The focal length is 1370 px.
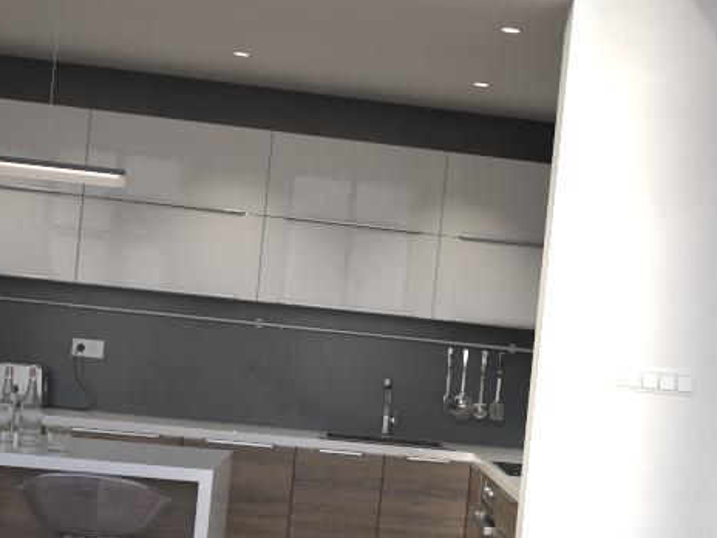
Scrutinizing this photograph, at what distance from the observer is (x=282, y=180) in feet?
21.5

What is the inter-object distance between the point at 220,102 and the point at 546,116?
159 centimetres

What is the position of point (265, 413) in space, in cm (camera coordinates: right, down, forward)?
(-46, 71, 682)

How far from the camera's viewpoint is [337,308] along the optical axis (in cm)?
652

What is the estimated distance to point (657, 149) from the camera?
449 cm

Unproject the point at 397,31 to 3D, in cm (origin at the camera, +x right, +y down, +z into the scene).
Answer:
(16, -90, 537)

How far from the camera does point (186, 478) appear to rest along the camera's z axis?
14.5 ft

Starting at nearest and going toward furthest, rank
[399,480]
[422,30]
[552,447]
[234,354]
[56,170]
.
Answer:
[552,447], [56,170], [422,30], [399,480], [234,354]

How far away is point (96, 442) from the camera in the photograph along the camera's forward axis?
506 cm

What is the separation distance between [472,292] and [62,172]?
2319 millimetres

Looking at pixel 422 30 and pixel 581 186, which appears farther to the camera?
pixel 422 30

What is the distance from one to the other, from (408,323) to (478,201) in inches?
28.8

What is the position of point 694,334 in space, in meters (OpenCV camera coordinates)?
(1.11, 0.21, 4.46)

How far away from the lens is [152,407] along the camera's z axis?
6812 mm

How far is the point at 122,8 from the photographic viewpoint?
5.57m

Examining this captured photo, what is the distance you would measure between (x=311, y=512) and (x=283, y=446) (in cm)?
33

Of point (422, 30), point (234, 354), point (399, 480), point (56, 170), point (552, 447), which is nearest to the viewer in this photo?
point (552, 447)

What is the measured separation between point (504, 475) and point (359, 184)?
1900 millimetres

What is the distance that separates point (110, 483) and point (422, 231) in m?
2.72

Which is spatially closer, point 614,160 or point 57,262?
point 614,160

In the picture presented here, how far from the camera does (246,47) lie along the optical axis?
19.7 feet

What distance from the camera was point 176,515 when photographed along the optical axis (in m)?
4.61

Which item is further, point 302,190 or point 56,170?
point 302,190
